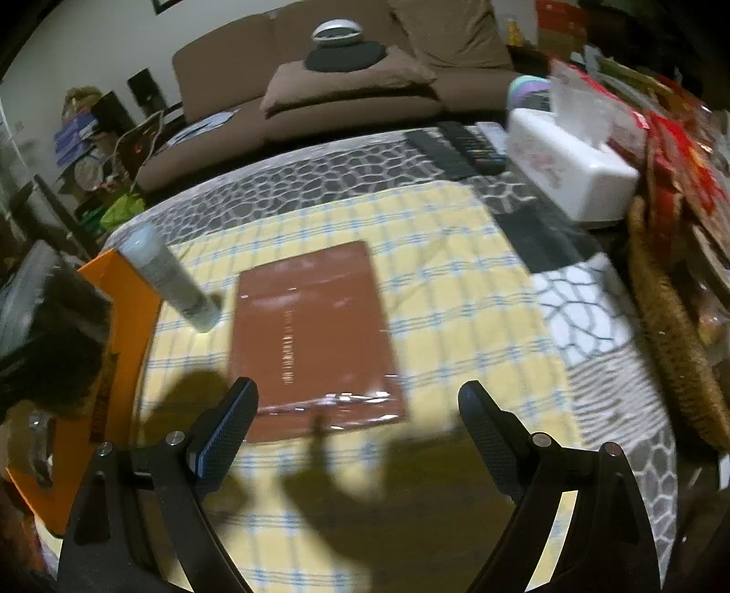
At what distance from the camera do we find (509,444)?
67mm

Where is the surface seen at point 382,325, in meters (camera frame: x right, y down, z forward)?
(0.018, 0.018, 0.217)

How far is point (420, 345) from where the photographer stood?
20.5cm

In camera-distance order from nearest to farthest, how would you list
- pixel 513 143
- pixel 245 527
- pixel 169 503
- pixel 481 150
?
1. pixel 169 503
2. pixel 245 527
3. pixel 513 143
4. pixel 481 150

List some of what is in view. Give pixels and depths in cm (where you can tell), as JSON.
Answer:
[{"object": "brown notebook", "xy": [315, 329], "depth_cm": 22.4}, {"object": "tube bottle", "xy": [169, 283], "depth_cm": 19.8}, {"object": "white tissue box", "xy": [566, 169], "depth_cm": 21.1}, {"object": "woven wicker basket", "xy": [671, 338]}]

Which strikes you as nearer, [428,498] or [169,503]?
[169,503]

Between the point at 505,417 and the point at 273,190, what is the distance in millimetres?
407

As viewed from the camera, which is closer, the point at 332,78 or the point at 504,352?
the point at 504,352

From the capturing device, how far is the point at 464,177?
1.059 feet

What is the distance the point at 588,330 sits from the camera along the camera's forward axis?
182 mm

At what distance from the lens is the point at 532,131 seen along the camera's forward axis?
0.242 metres

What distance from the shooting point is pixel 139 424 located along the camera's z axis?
0.647 feet

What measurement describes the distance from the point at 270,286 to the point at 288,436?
0.470 ft

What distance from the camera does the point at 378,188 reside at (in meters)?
0.339

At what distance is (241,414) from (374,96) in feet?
3.059

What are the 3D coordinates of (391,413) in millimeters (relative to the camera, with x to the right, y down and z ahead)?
(22, 74, 176)

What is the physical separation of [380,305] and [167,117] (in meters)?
1.668

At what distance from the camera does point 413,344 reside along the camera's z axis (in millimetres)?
207
